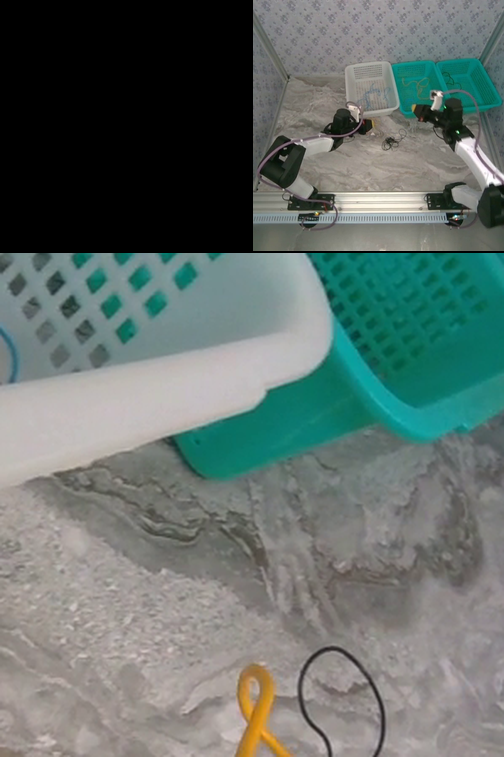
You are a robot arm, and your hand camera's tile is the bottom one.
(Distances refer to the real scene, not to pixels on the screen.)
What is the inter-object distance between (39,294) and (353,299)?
26.3 cm

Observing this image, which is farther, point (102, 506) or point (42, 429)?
point (102, 506)

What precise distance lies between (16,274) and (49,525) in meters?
0.09

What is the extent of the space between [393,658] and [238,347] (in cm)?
23.0

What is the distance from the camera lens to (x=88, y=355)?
0.23 metres

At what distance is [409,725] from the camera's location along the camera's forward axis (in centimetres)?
32.6

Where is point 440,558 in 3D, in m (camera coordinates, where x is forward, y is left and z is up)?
(0.434, -0.120, -0.035)

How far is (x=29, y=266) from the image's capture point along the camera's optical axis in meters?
0.24

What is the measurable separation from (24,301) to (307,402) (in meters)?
0.11

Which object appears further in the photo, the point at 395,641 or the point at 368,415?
the point at 395,641

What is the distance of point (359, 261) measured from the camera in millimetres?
444

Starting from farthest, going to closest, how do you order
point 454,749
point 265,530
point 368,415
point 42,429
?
point 454,749
point 265,530
point 368,415
point 42,429

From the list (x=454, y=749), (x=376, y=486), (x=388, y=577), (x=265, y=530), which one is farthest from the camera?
(x=376, y=486)

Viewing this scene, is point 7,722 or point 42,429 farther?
point 7,722

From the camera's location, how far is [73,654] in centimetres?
21.5

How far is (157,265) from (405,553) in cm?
24.6

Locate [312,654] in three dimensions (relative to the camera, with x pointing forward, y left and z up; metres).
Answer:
(0.301, -0.027, -0.069)

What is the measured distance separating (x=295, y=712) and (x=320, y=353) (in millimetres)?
154

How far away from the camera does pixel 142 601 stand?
0.811ft

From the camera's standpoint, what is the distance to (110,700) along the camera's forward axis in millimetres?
216

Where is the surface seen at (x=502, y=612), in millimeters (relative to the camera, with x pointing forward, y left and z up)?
(460, -170, -74)

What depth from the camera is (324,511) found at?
0.36 m

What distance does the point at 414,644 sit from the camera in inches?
14.34
